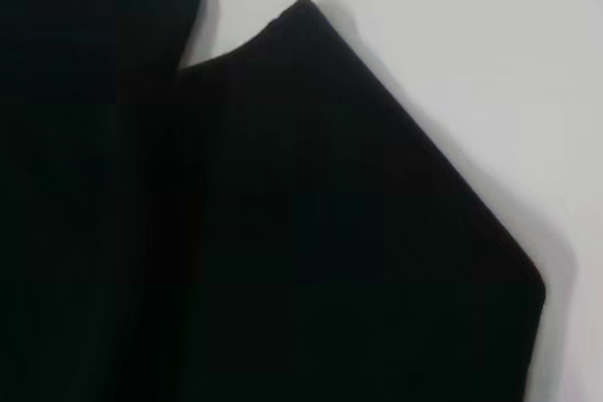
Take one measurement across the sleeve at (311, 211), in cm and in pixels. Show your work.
True size ~ 9.0 cm
Opposite edges: (196, 205), (500, 222)
Size in the image = sqrt((500 - 196)**2 + (222 - 205)**2) = 304 px
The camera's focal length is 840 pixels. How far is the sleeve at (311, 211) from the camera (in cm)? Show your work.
Depth = focal length * true size / size in the image = 840 * 9.0 / 304 = 24.9 cm
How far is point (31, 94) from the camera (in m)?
0.31
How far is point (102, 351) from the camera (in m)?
0.26
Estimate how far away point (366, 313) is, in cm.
22.9
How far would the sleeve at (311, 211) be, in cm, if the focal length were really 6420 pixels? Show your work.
Depth = focal length * true size / size in the image = 6420 * 9.0 / 304 = 190.1 cm
